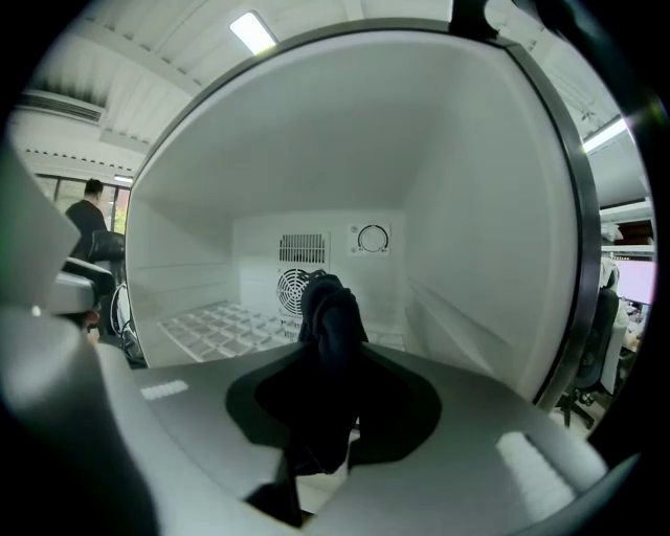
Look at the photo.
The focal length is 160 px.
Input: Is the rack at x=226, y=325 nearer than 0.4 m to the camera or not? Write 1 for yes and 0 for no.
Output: 1
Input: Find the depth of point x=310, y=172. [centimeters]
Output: 13.4 cm.
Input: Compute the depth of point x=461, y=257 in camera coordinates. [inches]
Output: 2.7 in.
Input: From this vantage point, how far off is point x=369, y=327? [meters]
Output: 0.236 m.
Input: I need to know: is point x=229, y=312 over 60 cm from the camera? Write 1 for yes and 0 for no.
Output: 0
